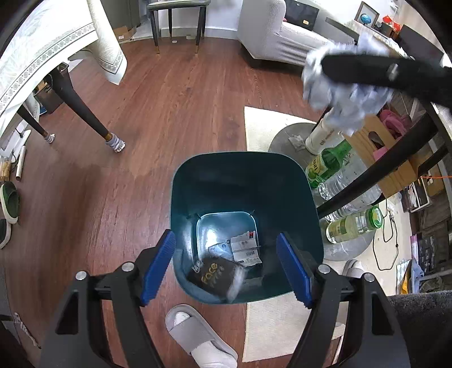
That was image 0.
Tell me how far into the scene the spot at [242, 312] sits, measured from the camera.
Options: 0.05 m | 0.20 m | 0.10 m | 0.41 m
0.41 m
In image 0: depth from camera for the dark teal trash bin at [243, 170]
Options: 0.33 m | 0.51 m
0.33 m
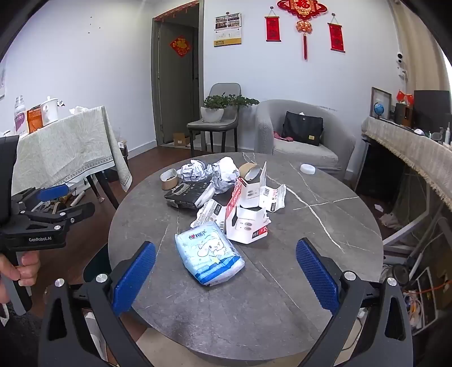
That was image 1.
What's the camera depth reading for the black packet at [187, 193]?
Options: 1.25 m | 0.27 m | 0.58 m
0.27 m
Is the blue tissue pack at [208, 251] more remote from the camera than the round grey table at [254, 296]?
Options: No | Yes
Yes
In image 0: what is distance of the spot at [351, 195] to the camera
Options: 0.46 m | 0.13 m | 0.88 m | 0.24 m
0.24 m
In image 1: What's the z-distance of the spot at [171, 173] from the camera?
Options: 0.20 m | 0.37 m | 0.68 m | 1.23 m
0.37 m
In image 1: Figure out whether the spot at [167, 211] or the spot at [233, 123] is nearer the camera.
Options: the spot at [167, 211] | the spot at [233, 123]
the spot at [167, 211]
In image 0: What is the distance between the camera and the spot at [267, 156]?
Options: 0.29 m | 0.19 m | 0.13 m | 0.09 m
0.29 m
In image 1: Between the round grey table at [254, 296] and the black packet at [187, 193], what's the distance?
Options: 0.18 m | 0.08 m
0.18 m
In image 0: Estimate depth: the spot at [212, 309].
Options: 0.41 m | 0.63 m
0.41 m
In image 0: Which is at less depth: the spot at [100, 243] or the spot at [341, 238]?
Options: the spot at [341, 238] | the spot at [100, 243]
the spot at [341, 238]
